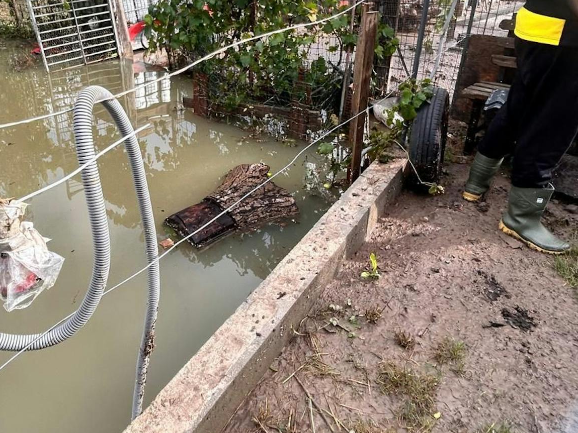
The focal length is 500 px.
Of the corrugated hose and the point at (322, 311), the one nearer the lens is the corrugated hose.
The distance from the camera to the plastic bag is 0.97 m.
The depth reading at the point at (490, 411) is 1.37 m.
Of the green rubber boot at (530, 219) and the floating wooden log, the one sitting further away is the floating wooden log.
